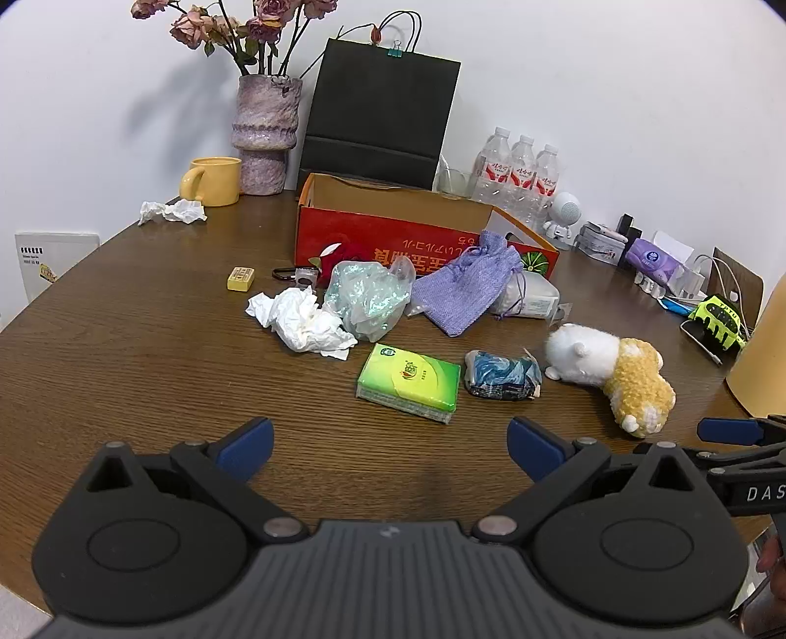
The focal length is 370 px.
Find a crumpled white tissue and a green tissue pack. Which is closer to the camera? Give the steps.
Crumpled white tissue: at (305, 320), depth ≈ 27.6 cm
Green tissue pack: at (409, 382), depth ≈ 24.2 cm
Depths: 24.2 < 27.6
Answer: green tissue pack
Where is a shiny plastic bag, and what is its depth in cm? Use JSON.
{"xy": [366, 300], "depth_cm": 27.8}
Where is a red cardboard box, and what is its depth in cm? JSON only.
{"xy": [393, 236], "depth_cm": 39.7}
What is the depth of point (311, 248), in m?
0.39
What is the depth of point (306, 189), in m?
0.43
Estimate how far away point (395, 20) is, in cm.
56.5
